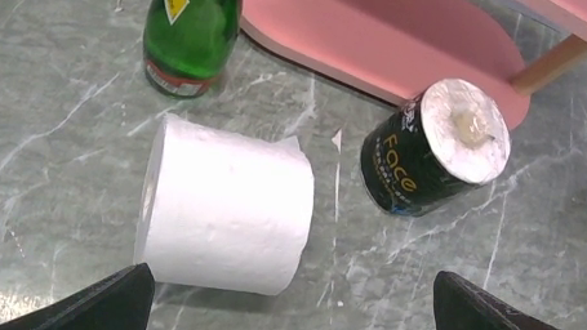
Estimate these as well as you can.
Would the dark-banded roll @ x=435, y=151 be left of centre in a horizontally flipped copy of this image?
Yes.

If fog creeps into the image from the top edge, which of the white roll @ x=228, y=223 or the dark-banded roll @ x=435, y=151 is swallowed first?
The dark-banded roll.

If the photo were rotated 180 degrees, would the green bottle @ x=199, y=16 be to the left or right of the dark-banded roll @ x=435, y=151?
Right.

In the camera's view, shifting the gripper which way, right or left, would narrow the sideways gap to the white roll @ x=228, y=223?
Left.

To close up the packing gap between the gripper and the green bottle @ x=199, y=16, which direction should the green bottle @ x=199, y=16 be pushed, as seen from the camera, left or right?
Right.

